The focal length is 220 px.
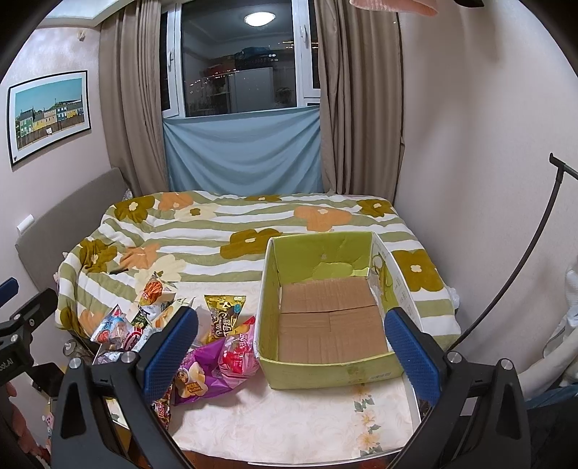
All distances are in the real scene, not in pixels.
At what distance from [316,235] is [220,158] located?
1.33 m

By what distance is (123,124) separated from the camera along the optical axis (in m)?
1.11

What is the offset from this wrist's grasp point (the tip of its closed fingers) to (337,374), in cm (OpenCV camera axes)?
(6.9, 14.9, 14.8)

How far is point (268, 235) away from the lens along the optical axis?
1.01 m

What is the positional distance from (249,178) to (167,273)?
1010 millimetres

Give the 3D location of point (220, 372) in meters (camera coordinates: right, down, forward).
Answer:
(-0.110, 0.201, 0.301)

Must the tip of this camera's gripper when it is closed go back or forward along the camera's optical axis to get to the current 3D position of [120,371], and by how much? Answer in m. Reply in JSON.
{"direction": "back", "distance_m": 0.073}

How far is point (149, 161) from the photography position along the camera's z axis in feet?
4.29

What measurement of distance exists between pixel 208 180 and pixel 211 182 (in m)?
0.03

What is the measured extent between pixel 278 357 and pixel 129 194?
67.79 inches

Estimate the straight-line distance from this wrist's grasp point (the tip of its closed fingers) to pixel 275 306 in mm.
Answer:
319

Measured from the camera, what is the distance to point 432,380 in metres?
0.06

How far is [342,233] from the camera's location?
1.644 feet

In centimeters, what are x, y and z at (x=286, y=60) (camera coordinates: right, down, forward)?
(-1.8, -123.7, 108.8)

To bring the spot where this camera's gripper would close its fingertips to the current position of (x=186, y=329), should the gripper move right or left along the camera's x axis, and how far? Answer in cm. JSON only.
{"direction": "left", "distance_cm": 5.5}

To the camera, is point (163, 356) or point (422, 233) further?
point (422, 233)

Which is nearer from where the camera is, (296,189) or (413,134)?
(413,134)

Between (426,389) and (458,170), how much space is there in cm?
109.0

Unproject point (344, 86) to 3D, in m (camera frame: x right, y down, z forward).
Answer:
(0.322, -0.937, 1.021)

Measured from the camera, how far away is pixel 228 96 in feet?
4.18

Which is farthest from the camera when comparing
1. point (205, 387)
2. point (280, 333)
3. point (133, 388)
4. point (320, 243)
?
point (320, 243)

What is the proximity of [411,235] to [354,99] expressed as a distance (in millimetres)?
893

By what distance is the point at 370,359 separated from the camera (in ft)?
0.84

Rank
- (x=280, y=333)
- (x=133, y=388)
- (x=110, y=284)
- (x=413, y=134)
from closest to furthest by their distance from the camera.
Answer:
(x=133, y=388), (x=280, y=333), (x=110, y=284), (x=413, y=134)

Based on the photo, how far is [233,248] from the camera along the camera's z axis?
0.95 meters

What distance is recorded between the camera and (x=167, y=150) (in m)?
1.44

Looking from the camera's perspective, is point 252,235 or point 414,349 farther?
point 252,235
